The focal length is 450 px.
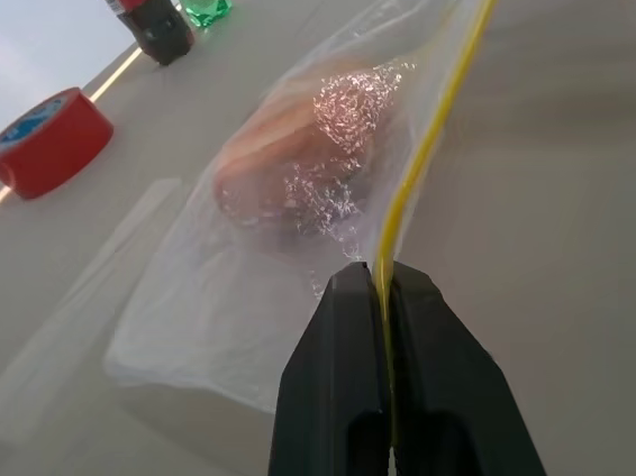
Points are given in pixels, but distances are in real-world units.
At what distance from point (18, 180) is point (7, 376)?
0.229 m

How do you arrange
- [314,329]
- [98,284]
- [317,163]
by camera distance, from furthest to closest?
1. [98,284]
2. [317,163]
3. [314,329]

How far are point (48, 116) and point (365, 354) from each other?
1.428ft

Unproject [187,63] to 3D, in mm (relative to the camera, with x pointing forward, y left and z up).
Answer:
(471, 139, 186)

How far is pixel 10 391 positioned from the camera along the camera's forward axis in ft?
0.701

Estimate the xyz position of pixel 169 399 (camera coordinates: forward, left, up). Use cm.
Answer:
(16.2, 5.4, -5.9)

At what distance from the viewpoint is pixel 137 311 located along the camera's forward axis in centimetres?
21.0

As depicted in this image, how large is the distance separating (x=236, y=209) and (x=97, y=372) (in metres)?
0.094

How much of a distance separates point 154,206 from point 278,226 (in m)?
0.118

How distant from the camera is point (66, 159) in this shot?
0.387 m

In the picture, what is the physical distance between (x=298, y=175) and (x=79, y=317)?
137 mm

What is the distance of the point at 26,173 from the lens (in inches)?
15.08

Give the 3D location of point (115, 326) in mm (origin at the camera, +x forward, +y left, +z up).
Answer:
(210, 95, -42)

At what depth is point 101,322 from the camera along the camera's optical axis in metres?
0.217

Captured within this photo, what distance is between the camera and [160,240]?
243 mm

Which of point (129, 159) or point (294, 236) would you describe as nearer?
point (294, 236)

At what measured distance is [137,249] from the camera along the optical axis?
249 millimetres

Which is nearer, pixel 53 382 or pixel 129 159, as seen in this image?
pixel 53 382

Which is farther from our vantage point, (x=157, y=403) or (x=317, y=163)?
(x=317, y=163)

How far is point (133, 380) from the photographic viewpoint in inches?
7.00

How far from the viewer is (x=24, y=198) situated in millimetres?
408

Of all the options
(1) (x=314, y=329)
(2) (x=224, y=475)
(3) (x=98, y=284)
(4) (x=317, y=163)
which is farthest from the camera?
(3) (x=98, y=284)
